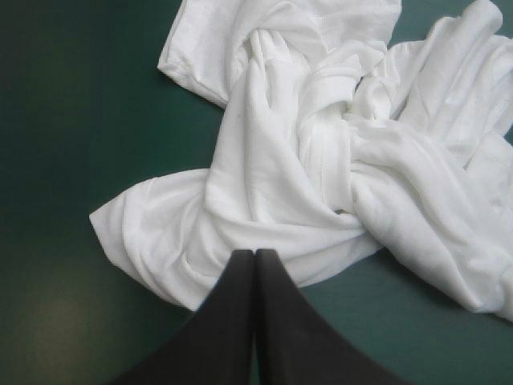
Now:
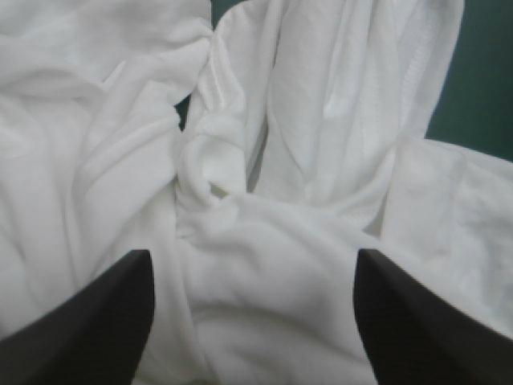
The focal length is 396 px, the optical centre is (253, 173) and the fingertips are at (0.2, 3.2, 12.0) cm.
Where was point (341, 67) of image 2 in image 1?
[458, 85]
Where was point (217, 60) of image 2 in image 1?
[388, 60]
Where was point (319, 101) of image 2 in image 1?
[445, 89]
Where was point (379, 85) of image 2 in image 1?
[476, 106]
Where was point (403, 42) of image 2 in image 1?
[494, 90]
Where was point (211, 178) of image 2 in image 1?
[375, 105]
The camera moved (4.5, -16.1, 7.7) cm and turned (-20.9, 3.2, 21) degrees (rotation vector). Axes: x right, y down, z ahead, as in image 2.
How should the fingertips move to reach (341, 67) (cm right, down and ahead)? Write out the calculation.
Match in image 1: (458, 85)
Lens distortion: small
With the camera's turn undone = (458, 85) rotated by (20.9, -3.2, -21) degrees = (388, -163)
Shift in y = -163 - 67 = -230 px
Pixels from centre = -163 - 173 = -336 px
Depth = (focal length * move down - pixels from centre * move ahead) / shift = (396 * (-16.1) - (-336) * 7.7) / (-230) = (-6375.6 - (-2587.2)) / (-230) = -3788.4 / (-230) = 16.5 cm
Right of the camera = (x - centre x) * depth / focal length = (341 - 253) * 16.5 / 396 = 3.7 cm
Down from the camera = (y - centre y) * depth / focal length = (67 - 173) * 16.5 / 396 = -4.4 cm
Offset = (right, down, depth) - fingertips = (3.7, -4.4, 16.5) - (0.2, 3.2, 12.0) = (3.5, -7.6, 4.5) cm
Between the fingers? no
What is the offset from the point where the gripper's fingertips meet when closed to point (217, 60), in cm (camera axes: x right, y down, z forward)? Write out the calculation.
Match in image 1: (388, 60)
Lens distortion: small
With the camera's turn undone = (388, 60) rotated by (20.9, -3.2, -21) degrees = (302, -167)
Shift in y = -167 - 60 = -227 px
Pixels from centre = -167 - 173 = -340 px
Depth = (focal length * move down - pixels from centre * move ahead) / shift = (396 * (-16.1) - (-340) * 7.7) / (-227) = (-6375.6 - (-2618)) / (-227) = -3757.6 / (-227) = 16.6 cm
Right of the camera = (x - centre x) * depth / focal length = (217 - 253) * 16.6 / 396 = -1.5 cm
Down from the camera = (y - centre y) * depth / focal length = (60 - 173) * 16.6 / 396 = -4.7 cm
Offset = (right, down, depth) - fingertips = (-1.5, -4.7, 16.6) - (0.2, 3.2, 12.0) = (-1.7, -7.9, 4.6) cm
Between the fingers? no
